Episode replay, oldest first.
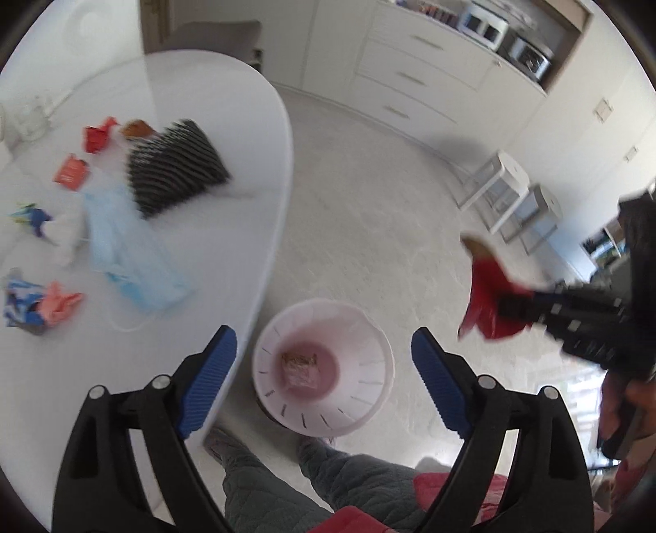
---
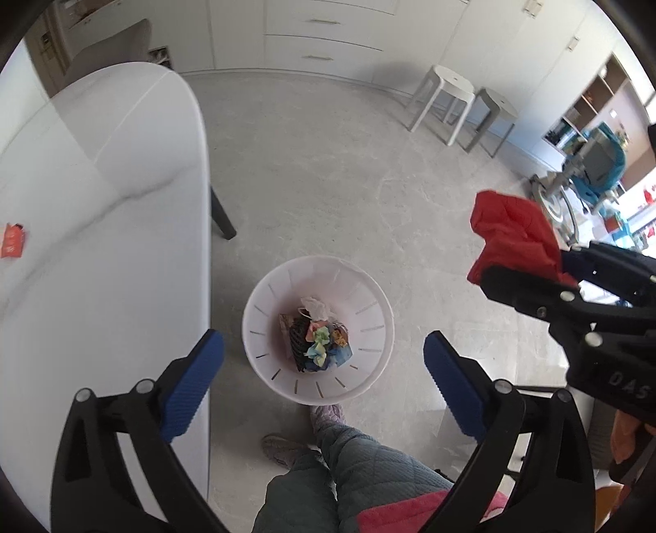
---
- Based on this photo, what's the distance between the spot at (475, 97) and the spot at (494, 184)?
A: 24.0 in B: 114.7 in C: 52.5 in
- A
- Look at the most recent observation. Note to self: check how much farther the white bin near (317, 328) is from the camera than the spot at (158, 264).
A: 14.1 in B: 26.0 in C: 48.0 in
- A
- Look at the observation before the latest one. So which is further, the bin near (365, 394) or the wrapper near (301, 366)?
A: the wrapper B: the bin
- A
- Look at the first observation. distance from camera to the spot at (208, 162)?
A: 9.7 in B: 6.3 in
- A
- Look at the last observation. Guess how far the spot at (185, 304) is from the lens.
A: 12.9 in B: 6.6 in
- B
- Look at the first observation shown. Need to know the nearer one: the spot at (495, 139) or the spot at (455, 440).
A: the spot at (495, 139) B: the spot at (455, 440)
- B
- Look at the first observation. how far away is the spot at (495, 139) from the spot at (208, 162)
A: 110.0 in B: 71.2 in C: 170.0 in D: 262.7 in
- B
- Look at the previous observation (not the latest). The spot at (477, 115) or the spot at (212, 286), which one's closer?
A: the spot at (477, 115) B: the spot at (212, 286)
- B
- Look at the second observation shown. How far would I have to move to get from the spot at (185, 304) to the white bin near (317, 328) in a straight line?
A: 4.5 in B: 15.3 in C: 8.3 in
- B
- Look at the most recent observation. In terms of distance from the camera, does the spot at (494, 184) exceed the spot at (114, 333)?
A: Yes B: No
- A
